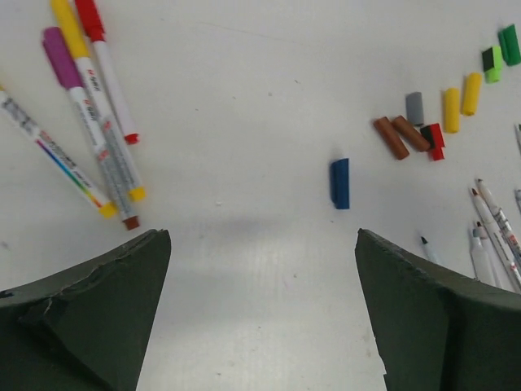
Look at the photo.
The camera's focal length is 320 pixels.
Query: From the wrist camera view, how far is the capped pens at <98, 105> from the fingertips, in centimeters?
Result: 14 centimeters
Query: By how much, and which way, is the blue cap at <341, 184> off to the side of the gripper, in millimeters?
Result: 63 millimeters right
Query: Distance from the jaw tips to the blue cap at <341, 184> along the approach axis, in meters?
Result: 0.09 meters
